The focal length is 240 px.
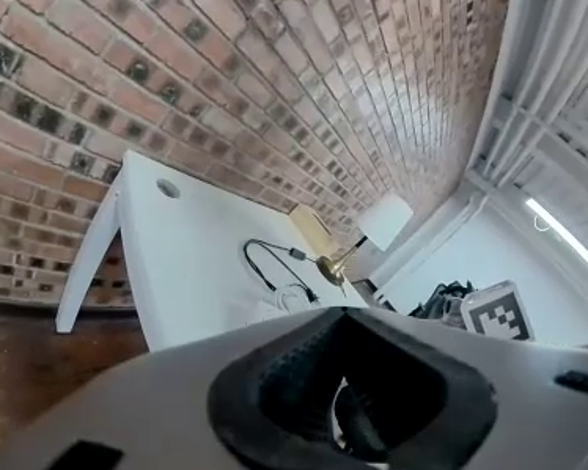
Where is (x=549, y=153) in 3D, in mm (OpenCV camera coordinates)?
(2417, -692, 1378)

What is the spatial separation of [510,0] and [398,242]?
125.79 inches

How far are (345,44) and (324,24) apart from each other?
9.8 cm

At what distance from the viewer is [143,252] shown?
35.3 cm

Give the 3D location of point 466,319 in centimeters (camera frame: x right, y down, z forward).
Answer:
(16.2, 9.0, 19.3)

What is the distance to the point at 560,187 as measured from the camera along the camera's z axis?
1.791 m

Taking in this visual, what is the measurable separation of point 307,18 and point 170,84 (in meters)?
0.340

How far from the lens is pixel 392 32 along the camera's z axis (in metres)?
0.527

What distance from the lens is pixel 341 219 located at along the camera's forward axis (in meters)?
1.432

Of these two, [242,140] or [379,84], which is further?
[379,84]

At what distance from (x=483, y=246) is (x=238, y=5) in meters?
4.107

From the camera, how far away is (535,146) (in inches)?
58.13

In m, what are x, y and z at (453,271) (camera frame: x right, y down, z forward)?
(2.441, 0.650, 3.206)

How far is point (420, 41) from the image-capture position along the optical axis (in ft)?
1.962

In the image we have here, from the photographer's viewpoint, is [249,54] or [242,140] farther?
[242,140]

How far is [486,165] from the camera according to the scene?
2396mm

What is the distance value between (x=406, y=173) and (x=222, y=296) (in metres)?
1.471

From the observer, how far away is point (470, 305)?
0.193 meters

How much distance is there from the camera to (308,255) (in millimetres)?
876

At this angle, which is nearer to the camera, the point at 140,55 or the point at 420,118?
the point at 140,55

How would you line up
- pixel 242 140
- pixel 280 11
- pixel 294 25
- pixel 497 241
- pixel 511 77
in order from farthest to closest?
pixel 497 241, pixel 511 77, pixel 242 140, pixel 294 25, pixel 280 11

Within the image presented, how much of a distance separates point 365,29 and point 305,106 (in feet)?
0.944

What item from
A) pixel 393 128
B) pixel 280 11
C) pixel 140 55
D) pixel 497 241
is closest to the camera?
pixel 140 55
